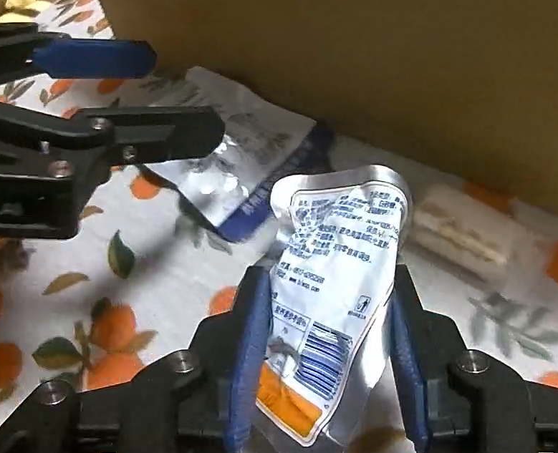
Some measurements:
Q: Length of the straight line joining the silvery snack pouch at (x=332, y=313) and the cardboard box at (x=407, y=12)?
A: 0.09 meters.
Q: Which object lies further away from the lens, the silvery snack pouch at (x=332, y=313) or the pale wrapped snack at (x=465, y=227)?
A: The pale wrapped snack.
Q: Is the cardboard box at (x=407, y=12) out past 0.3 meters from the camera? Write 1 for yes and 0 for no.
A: 0
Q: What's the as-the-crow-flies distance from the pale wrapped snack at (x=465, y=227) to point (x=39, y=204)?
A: 0.13 meters.
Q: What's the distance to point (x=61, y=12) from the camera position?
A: 0.35 meters.
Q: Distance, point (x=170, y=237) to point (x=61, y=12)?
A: 0.31 meters.
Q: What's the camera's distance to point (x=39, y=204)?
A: 0.10 meters.
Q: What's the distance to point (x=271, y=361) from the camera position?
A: 0.11 meters.
